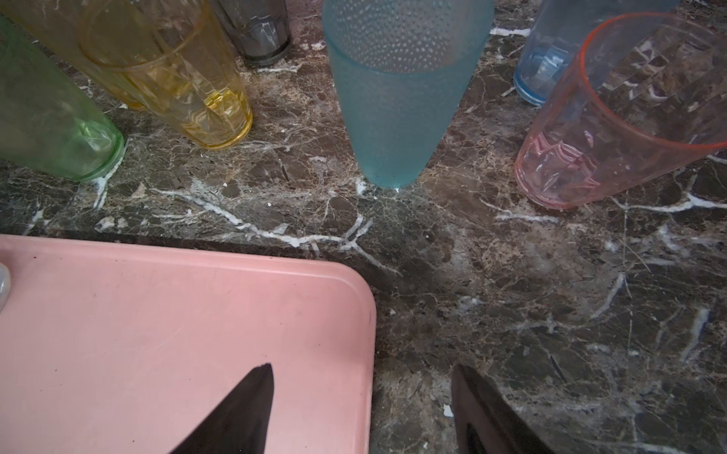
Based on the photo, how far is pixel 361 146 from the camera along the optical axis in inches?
6.73

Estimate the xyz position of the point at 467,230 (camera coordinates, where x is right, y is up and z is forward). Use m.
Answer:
(0.086, 0.003, 0.205)

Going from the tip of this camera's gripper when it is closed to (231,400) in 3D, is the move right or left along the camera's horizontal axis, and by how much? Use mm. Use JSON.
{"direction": "left", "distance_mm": 37}

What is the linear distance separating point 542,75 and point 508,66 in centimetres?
4.9

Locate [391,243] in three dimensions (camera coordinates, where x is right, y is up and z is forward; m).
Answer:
(0.025, -0.007, 0.205)

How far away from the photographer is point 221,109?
0.205m

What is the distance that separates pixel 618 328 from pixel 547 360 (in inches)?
2.20

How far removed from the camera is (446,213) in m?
0.210

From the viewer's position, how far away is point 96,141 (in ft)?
0.731

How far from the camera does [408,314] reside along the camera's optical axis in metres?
0.188

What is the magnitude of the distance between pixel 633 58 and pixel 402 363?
231 mm

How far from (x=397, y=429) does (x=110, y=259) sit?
0.255 m

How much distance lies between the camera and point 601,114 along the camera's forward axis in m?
0.127

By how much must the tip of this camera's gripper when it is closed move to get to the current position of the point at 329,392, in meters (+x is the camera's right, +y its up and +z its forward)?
(-0.020, -0.049, 0.079)

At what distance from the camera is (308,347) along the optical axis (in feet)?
0.598

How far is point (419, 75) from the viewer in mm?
107

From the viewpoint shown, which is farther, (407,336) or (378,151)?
(407,336)

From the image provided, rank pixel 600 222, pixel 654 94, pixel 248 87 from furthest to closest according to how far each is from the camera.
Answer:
pixel 248 87
pixel 600 222
pixel 654 94

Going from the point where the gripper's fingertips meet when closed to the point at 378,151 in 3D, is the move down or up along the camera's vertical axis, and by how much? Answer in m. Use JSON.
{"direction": "up", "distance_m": 0.100}

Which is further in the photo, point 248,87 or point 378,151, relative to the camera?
point 248,87

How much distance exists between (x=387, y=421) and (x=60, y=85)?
12.95 inches

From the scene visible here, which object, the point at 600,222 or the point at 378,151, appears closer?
the point at 378,151

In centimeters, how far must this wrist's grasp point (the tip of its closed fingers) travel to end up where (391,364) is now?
9.5

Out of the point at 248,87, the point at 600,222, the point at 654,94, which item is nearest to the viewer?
the point at 654,94

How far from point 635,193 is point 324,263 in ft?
0.836

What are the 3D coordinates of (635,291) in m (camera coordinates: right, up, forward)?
(0.199, -0.038, 0.185)

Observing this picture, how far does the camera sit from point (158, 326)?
0.192 m
